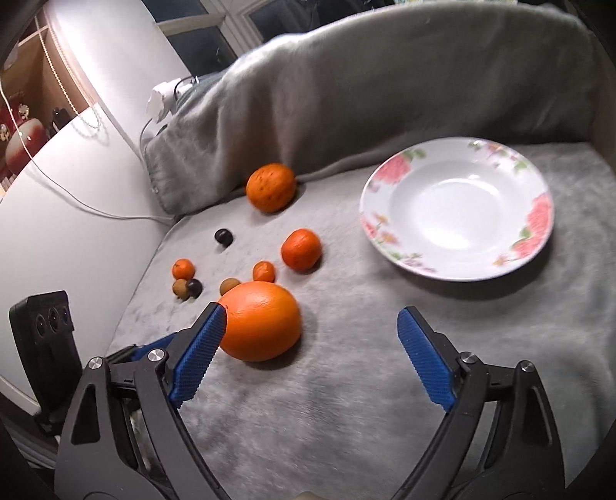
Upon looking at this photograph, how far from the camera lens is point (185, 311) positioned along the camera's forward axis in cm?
27.6

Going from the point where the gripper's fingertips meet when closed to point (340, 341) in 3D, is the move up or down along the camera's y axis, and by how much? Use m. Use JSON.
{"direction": "down", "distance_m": 0.037}

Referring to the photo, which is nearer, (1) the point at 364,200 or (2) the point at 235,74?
(1) the point at 364,200

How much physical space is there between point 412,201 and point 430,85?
0.472ft

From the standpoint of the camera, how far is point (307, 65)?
0.216 meters

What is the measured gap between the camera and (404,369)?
0.128 meters

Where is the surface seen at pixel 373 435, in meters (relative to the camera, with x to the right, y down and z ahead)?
(0.039, 0.119, 0.106)

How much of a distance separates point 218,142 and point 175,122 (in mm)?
91

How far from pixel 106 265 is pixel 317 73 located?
1.656 ft

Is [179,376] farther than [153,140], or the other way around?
[153,140]

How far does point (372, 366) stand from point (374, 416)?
36 mm

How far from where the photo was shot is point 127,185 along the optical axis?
16.05 inches

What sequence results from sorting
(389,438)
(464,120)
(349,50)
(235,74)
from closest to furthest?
(389,438) < (349,50) < (464,120) < (235,74)

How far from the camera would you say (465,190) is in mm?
192

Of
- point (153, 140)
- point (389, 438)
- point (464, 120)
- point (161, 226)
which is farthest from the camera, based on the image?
point (161, 226)

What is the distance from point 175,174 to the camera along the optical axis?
0.415m

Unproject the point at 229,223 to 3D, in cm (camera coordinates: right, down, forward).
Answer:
(-13.1, -3.2, 37.2)

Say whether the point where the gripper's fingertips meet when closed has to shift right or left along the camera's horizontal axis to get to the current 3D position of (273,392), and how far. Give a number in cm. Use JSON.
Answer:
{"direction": "left", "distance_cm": 2.9}

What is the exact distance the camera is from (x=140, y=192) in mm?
439

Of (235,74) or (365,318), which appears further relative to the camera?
(235,74)

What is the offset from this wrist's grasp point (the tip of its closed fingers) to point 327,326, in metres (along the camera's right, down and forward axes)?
(0.013, 0.029, 0.050)

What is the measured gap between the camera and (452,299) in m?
0.143

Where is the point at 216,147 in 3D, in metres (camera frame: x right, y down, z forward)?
(-0.148, -0.152, 0.338)

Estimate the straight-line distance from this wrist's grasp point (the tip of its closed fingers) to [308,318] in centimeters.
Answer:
6.8

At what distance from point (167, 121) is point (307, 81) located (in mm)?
421

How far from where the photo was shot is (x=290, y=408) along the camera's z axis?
0.141 meters

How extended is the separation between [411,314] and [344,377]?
7.8cm
